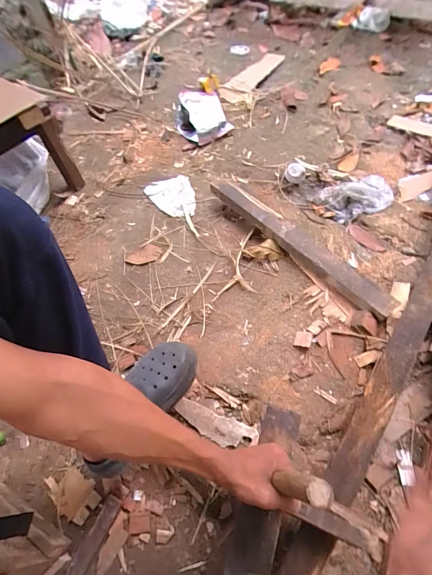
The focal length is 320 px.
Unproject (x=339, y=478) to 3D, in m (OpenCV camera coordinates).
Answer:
(0.221, 0.344, 0.576)

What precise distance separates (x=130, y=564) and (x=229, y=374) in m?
0.397

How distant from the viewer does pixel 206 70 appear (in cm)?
175.4

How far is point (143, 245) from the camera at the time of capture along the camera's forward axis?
1.008 meters

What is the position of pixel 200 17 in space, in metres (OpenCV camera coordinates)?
(-0.105, -1.796, 2.132)

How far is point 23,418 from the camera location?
292mm

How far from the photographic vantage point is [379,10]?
5.866 feet

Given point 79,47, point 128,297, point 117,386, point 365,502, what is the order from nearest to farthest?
1. point 117,386
2. point 365,502
3. point 128,297
4. point 79,47

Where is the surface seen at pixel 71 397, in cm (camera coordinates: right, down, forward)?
(-14.4, 10.9, 31.8)

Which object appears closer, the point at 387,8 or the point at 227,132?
the point at 227,132

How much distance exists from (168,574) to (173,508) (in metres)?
0.099

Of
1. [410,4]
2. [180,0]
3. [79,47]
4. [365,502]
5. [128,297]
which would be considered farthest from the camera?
[180,0]

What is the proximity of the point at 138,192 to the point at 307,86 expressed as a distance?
956 mm

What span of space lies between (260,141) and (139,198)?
0.538 m

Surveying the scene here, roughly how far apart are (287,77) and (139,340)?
1.584 m

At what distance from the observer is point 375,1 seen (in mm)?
1817

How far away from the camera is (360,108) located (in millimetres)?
1351

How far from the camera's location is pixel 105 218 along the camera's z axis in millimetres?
1085

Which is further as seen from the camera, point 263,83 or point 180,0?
point 180,0

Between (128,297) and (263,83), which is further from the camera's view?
(263,83)

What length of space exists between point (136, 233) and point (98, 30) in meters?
1.510

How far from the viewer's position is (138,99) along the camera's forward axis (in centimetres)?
148.6

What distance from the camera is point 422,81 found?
56.83 inches
